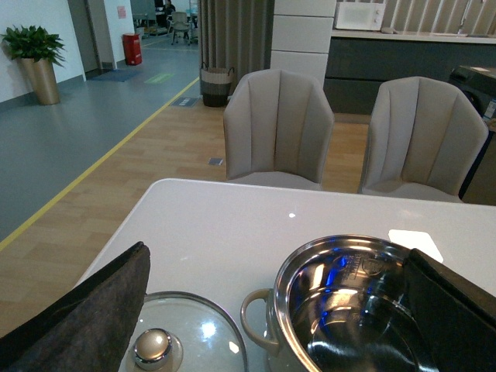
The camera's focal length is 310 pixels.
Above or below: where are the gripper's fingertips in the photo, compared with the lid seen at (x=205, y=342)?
Above.

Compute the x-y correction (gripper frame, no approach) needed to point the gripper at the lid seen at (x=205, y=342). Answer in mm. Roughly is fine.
Left by 68 mm; down by 343 mm.

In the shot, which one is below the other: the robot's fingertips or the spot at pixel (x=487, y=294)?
The spot at pixel (x=487, y=294).

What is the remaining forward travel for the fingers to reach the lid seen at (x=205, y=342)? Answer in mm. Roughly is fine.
196 mm.

